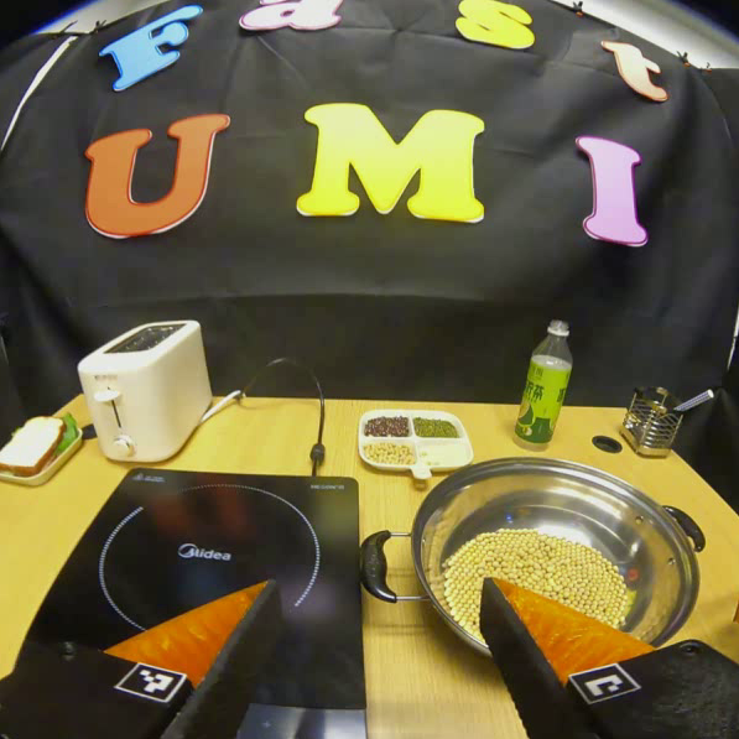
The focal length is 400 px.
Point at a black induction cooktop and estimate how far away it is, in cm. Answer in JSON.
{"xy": [193, 535], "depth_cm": 29.8}
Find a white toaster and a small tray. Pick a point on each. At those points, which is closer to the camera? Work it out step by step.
White toaster: at (144, 374), depth: about 39.6 cm
Small tray: at (441, 454), depth: about 50.8 cm
Comparison: 39.6 < 50.8
Answer: white toaster
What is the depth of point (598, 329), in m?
0.728
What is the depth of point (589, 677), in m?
0.066
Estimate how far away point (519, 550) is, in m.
0.350
